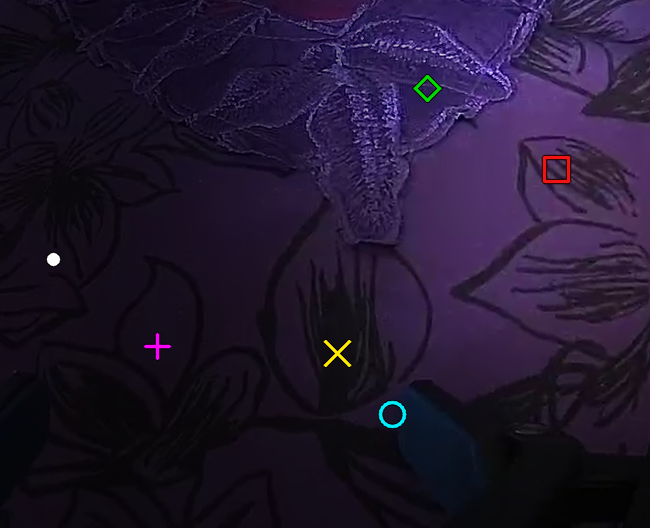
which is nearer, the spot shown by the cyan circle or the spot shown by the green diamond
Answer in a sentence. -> The nearer to the camera, of the spot shown by the cyan circle and the spot shown by the green diamond, is the spot shown by the cyan circle.
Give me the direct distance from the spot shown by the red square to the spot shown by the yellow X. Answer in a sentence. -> Between the spot shown by the red square and the spot shown by the yellow X, the distance is 8.8 cm.
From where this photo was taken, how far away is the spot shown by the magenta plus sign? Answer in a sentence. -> The camera sees the spot shown by the magenta plus sign at a depth of 18.7 cm.
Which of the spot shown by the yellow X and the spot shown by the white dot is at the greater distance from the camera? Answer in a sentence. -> Checking the spot shown by the yellow X against the spot shown by the white dot, the farther from the camera turns out to be the spot shown by the white dot.
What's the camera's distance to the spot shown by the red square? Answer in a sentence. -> The camera sees the spot shown by the red square at a depth of 20.0 cm.
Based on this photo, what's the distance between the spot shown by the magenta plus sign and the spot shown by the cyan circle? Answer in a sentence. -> The spot shown by the magenta plus sign and the spot shown by the cyan circle are 6.9 cm apart.
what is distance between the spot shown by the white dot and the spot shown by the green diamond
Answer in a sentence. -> As the crow flies, the spot shown by the white dot to the spot shown by the green diamond is 13.9 cm.
